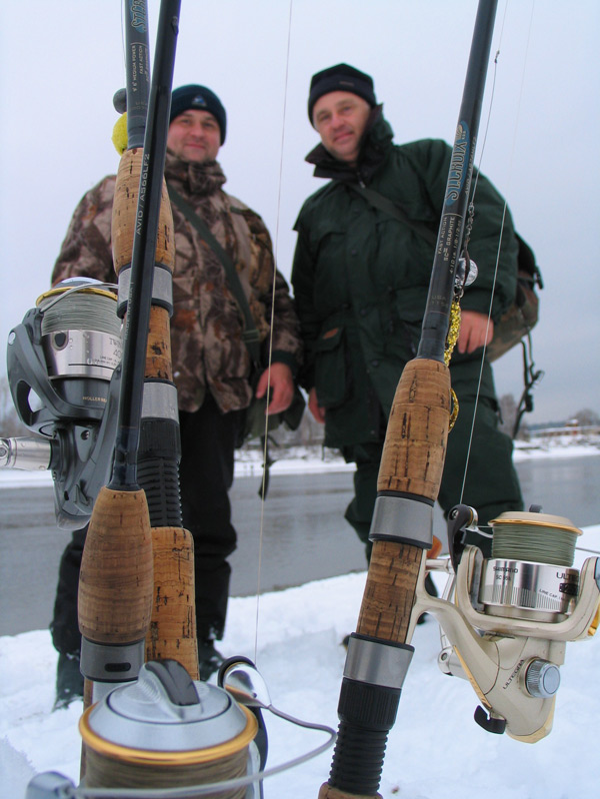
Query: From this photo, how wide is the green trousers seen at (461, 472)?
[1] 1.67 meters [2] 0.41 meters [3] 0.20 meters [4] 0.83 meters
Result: 2
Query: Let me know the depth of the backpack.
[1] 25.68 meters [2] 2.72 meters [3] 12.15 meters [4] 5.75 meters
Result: 2
